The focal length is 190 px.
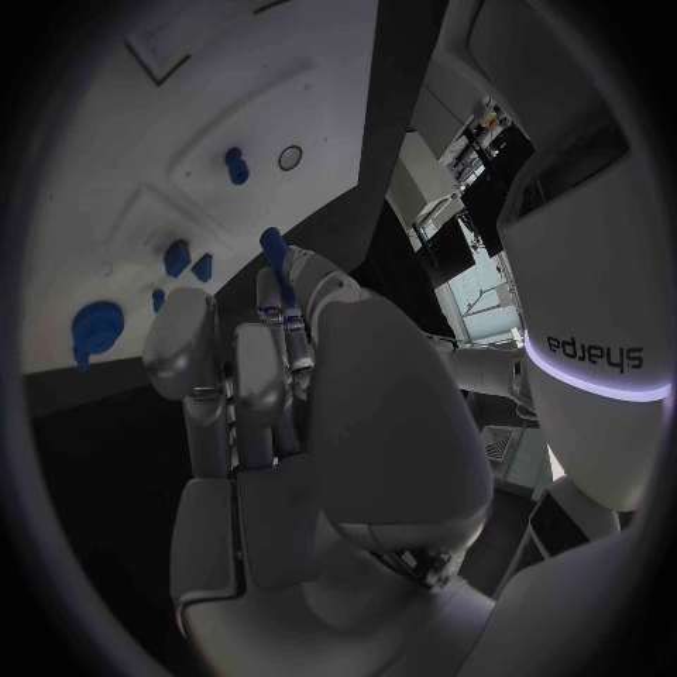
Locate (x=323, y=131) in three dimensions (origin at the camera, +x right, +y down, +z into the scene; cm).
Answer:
(-0.9, -14.5, 12.9)

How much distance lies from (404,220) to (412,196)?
0.20 m

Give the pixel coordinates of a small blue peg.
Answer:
(275,258)

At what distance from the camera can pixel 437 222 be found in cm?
203.8

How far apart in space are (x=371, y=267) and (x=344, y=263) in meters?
0.86

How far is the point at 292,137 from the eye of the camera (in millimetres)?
117

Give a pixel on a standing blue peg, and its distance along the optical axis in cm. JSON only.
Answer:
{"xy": [236, 168], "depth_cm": 9.5}

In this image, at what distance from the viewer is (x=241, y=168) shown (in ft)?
0.32

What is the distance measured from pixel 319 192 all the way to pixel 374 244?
1241 millimetres

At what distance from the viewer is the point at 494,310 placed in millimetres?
3053

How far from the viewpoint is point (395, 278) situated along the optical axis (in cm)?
137.7

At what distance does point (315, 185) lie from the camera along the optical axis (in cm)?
19.0

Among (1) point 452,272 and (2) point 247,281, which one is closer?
(2) point 247,281

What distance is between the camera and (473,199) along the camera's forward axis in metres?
0.83

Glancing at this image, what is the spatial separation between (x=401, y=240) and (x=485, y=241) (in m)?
0.65

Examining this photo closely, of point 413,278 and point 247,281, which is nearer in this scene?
point 247,281

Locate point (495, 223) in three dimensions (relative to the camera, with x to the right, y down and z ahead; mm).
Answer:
(894, -506, 750)

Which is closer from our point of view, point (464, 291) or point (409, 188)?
point (409, 188)

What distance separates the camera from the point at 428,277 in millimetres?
1405
